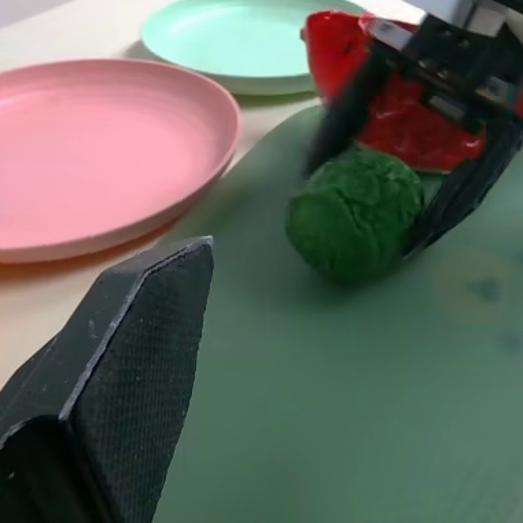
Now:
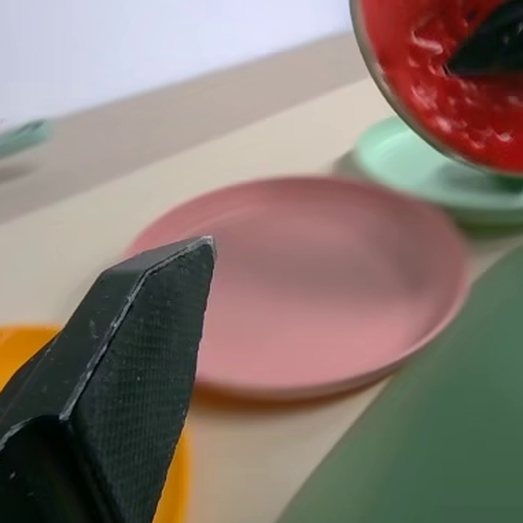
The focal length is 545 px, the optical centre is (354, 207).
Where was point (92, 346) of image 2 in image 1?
on the gripper
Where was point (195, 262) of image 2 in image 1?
on the gripper
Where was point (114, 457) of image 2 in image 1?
on the gripper
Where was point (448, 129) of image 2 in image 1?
moved
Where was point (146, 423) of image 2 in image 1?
on the gripper
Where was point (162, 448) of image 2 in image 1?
on the gripper
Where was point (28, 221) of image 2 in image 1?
out of view
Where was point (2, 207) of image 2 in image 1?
out of view
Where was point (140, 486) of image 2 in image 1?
on the gripper
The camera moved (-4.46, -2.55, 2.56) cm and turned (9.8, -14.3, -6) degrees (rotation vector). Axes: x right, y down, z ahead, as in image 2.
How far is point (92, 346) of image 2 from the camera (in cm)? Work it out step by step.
Match in image 1: it moves with the camera, so can't triangulate
Estimated depth ≈ 6.3 cm
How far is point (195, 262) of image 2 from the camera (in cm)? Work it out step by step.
Match in image 1: it moves with the camera, so can't triangulate
Estimated depth ≈ 9.2 cm
